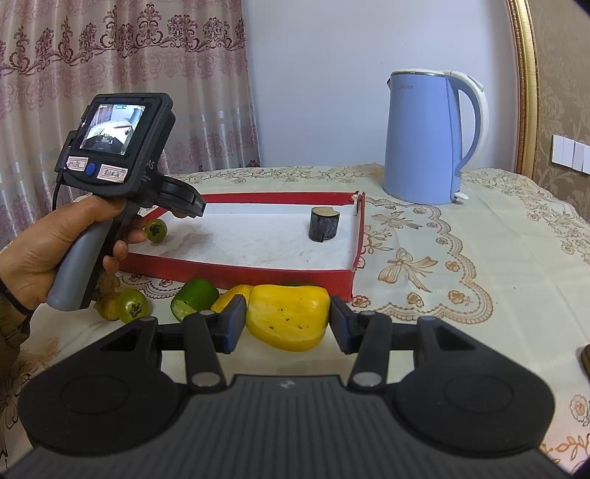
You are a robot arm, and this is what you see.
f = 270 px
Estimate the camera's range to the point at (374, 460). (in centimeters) 3.3 centimeters
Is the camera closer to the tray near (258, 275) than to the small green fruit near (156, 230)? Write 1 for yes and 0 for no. 1
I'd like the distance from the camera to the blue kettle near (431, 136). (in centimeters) 38.1 centimeters
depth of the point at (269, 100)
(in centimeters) 128.2 centimeters
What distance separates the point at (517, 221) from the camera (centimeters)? 33.5 centimeters
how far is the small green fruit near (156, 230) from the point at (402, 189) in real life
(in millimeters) 401 millimeters
